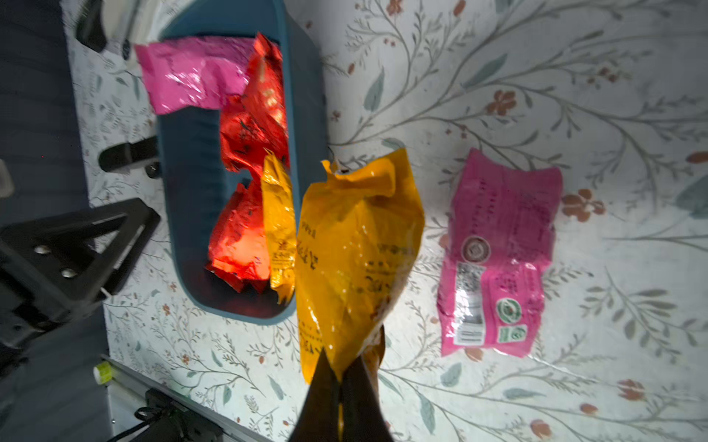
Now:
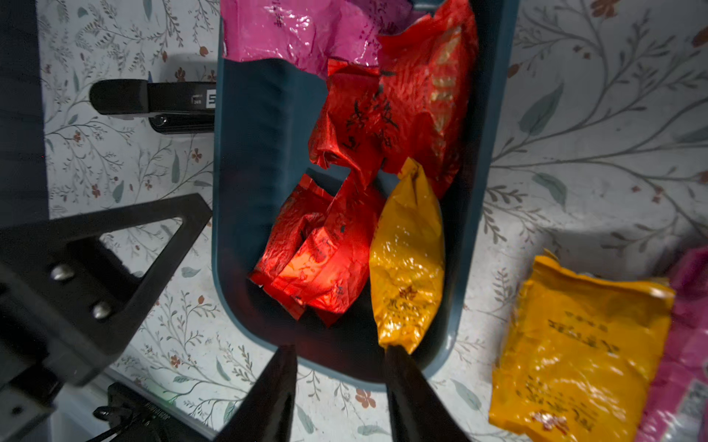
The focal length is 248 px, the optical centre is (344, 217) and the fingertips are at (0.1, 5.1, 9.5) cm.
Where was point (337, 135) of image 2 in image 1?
[231, 146]
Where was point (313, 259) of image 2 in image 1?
[233, 239]
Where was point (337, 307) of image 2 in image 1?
[261, 275]
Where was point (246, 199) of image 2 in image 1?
[196, 209]
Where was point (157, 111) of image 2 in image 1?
[139, 161]
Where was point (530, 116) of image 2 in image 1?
[369, 98]
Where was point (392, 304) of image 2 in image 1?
[274, 256]
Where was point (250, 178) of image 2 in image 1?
[196, 193]
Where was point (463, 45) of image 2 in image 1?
[271, 66]
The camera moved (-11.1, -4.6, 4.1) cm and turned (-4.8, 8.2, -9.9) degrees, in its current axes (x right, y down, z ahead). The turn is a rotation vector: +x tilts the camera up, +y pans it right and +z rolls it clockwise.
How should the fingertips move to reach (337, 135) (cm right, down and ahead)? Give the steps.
Match in image 1: (231, 146)
Lens distortion: small
With the camera's turn undone = (231, 146) rotated by (4.8, -8.2, 9.9) degrees = (198, 92)
Parallax in x = 198 − 337 = -139 px
Pixels from centre = 198 − 344 = -146 px
Depth = (focal length × move right − pixels from centre × move ahead) / parallax = (248 × (-11.1) − (-146) × 4.1) / (-139) = (-2752.8 − (-598.6)) / (-139) = -2154.2 / (-139) = 15.5 cm
Right of the camera ≈ -0.4 cm
Down from the camera ≈ -4.7 cm
Offset = (right, down, depth) − fingertips = (-0.4, -4.7, 15.5) − (0.1, 5.1, 9.5) = (-0.5, -9.8, 6.0) cm
Would closing now pinch that exact spot? no
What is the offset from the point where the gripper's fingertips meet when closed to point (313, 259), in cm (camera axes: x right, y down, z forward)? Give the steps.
Match in image 1: (233, 239)
Lens distortion: small
With the camera's turn undone = (233, 239) rotated by (4.8, -8.2, 9.9) degrees = (187, 195)
Parallax in x = 187 − 313 = -126 px
Pixels from centre = 187 − 344 = -157 px
Depth = (focal length × move right − pixels from centre × move ahead) / parallax = (248 × (-11.1) − (-157) × 4.1) / (-126) = (-2752.8 − (-643.7)) / (-126) = -2109.1 / (-126) = 16.7 cm
Right of the camera ≈ -2.0 cm
Down from the camera ≈ 2.6 cm
Offset = (right, down, depth) − fingertips = (-2.0, 2.6, 16.7) − (0.1, 5.1, 9.5) = (-2.1, -2.5, 7.2) cm
Would closing now pinch that exact spot? no
